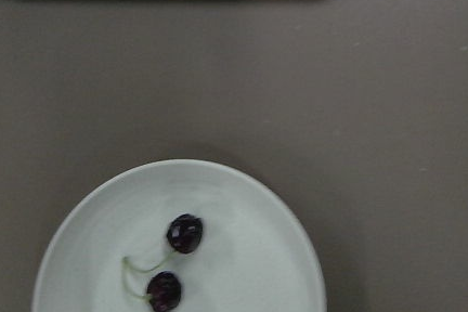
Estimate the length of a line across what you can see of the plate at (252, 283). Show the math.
True span: about 18.4 cm
Edge pixels: (46, 254), (314, 254)
Span in pixels = 314 - 46 = 268 px
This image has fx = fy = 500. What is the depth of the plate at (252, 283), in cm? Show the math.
Distance = focal length * true span / span in pixels = 500 * 18.4 / 268 = 34.3 cm
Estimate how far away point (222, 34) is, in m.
0.384
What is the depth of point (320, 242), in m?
0.361
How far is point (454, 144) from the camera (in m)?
0.363
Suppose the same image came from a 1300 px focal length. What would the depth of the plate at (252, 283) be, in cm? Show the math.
Distance = focal length * true span / span in pixels = 1300 * 18.4 / 268 = 89.3 cm
